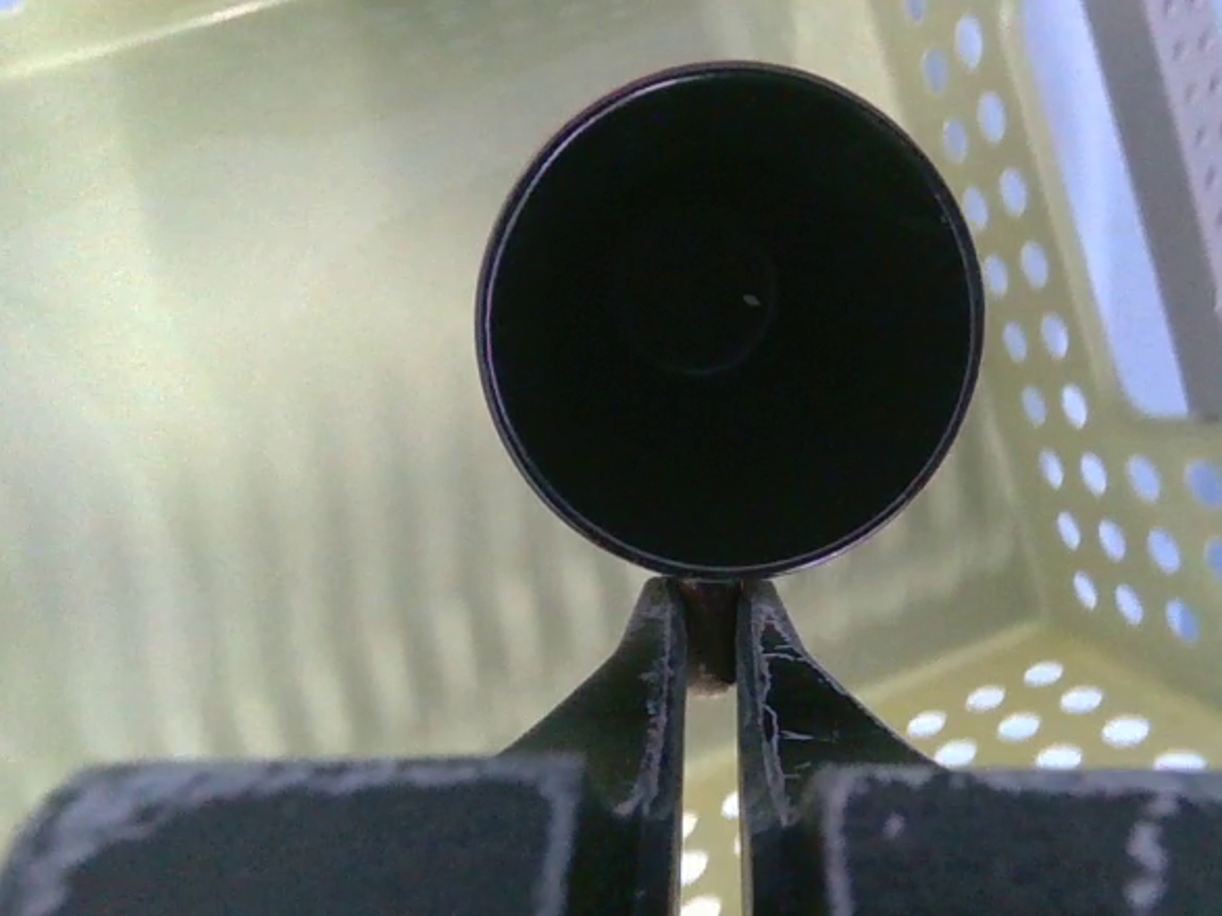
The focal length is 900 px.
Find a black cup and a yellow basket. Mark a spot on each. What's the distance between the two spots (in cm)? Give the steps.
Black cup: pixel (729, 300), depth ~ 15.9 cm
Yellow basket: pixel (209, 548), depth ~ 19.0 cm
Difference in the image plane ~ 12.0 cm
Depth difference = 19.0 - 15.9 = 3.1 cm
Total distance = sqrt(difference in the image plane**2 + depth difference**2) = sqrt(12.0**2 + 3.1**2) = 12.4 cm
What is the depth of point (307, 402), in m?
0.190
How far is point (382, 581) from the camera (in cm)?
19.7
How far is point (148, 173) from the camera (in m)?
0.180
